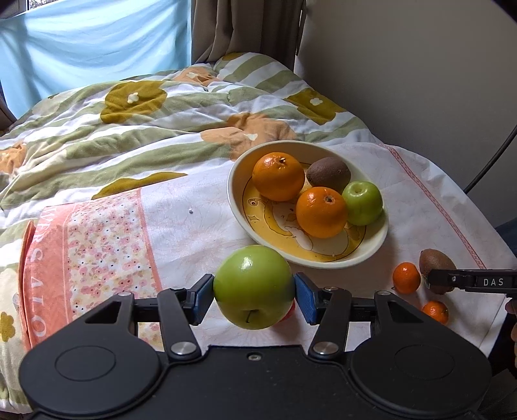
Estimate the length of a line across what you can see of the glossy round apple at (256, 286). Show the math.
Real size ≈ 4.6 cm
Edge pixels: (216, 302), (292, 273)
Size in pixels = sqrt((292 - 216)^2 + (302 - 273)^2) = 81 px
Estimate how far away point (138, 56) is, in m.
0.973
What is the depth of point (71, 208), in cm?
27.7
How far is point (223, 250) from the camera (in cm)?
25.2
